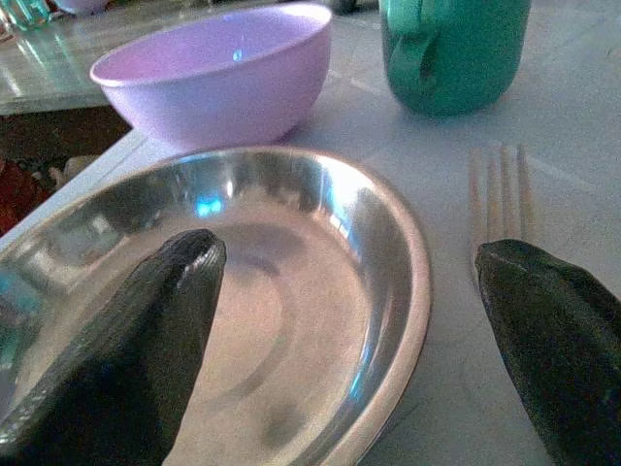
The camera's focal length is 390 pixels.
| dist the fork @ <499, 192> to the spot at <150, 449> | 6.4 in. |
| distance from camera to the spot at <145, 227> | 7.1 in. |
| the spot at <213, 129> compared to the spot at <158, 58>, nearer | The spot at <213, 129>. |
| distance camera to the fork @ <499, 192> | 6.8 in. |
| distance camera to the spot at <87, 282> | 6.5 in. |
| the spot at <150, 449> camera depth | 2.5 in. |
